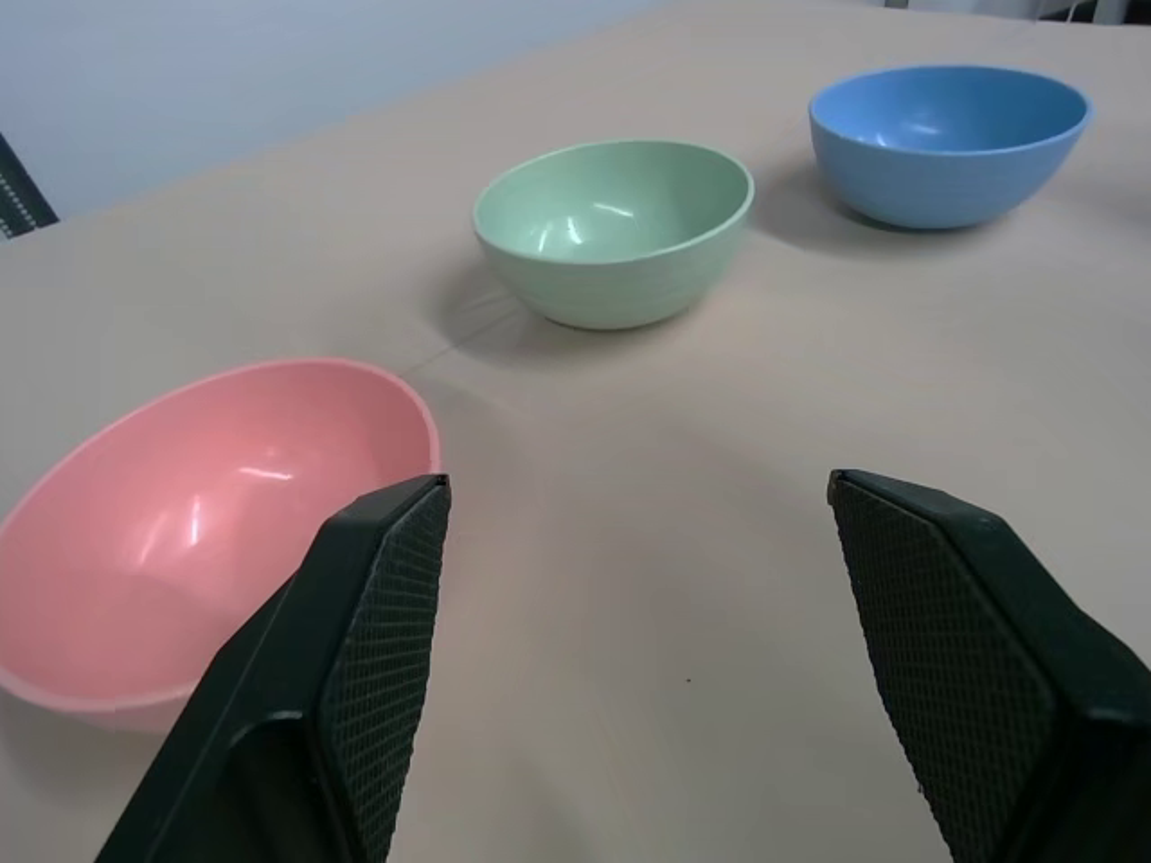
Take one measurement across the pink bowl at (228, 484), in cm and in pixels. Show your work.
True size ≈ 13.8 cm
Opposite edges: (11, 691), (357, 363)
Apparent size = √((357 - 11)² + (691 - 363)²) = 477 px
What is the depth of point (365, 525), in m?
0.08
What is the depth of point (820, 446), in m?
0.26
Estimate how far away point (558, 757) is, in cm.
18.7
